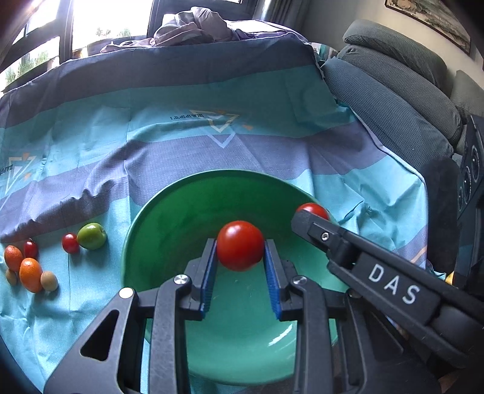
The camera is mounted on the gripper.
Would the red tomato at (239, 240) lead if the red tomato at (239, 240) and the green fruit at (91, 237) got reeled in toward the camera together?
Yes
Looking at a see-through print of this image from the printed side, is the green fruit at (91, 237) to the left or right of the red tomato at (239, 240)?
Left
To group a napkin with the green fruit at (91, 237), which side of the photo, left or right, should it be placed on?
Left
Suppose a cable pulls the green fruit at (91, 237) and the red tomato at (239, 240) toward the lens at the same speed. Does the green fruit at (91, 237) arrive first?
No
